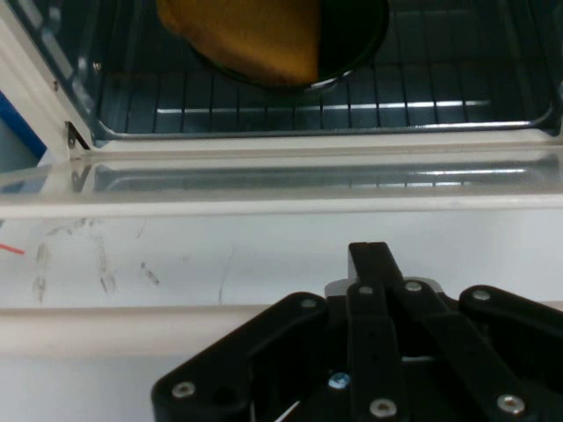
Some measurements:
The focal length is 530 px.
- Give the depth of the surface at x=340, y=273 relative to the camera.
a. 2098 millimeters b. 963 millimeters c. 4572 millimeters d. 442 millimeters
- d. 442 millimeters
- Give the depth of the surface at x=350, y=238 relative to the camera.
a. 278 millimeters b. 749 millimeters c. 456 millimeters d. 1230 millimeters
- c. 456 millimeters
- Give the depth of the surface at x=512, y=216 relative to the camera.
a. 458 millimeters b. 1077 millimeters c. 702 millimeters
- a. 458 millimeters
- Give the depth of the surface at x=420, y=217 relative to the camera.
a. 462 millimeters b. 315 millimeters
- a. 462 millimeters
- Give the depth of the surface at x=113, y=272 relative to the camera.
a. 455 millimeters b. 909 millimeters c. 1819 millimeters
- a. 455 millimeters
